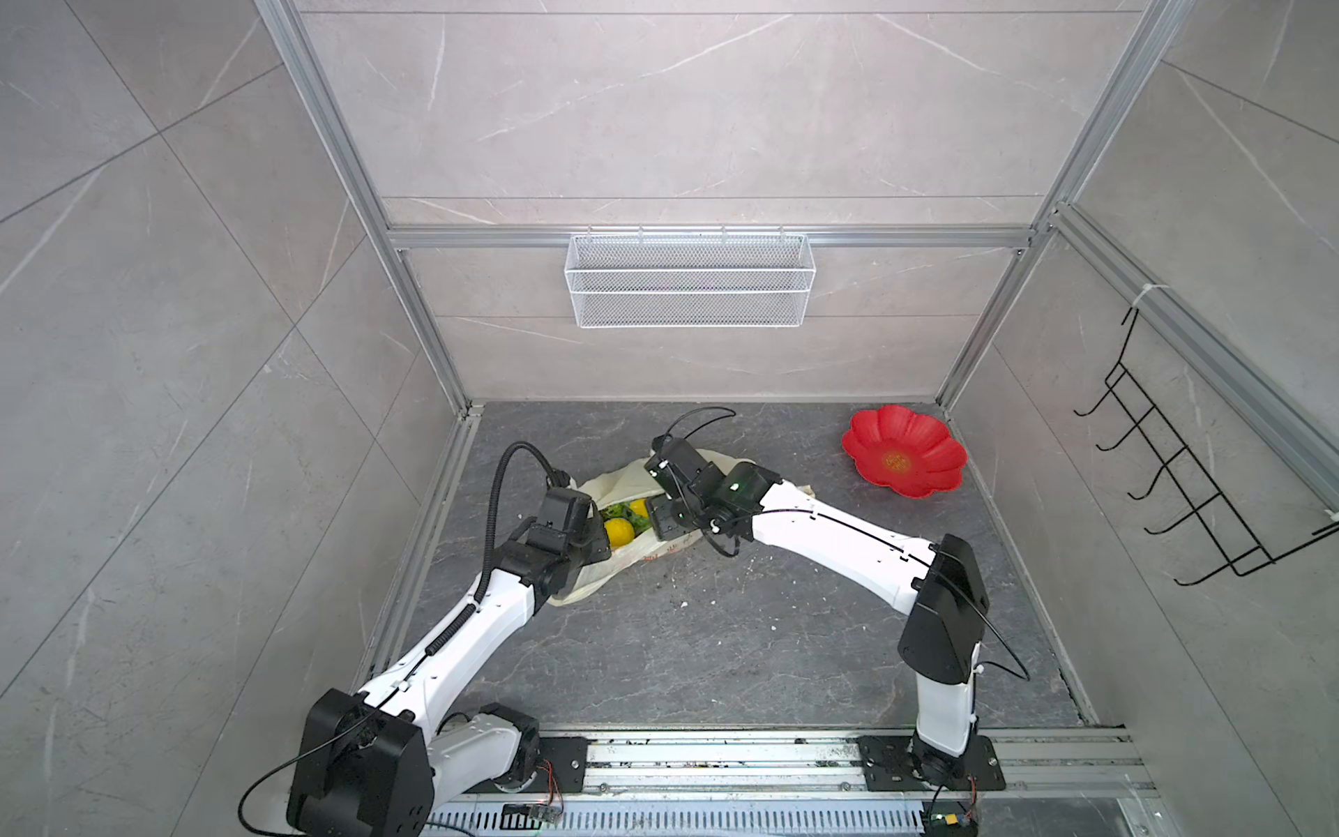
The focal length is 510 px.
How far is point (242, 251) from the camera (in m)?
0.651
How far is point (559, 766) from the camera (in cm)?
74.2
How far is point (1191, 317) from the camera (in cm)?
67.0
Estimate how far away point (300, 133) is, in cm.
75.4
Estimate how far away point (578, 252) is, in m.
0.939
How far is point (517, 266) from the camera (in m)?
0.992
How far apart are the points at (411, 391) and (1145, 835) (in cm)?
139.4
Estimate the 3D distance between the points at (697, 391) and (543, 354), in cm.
37.2
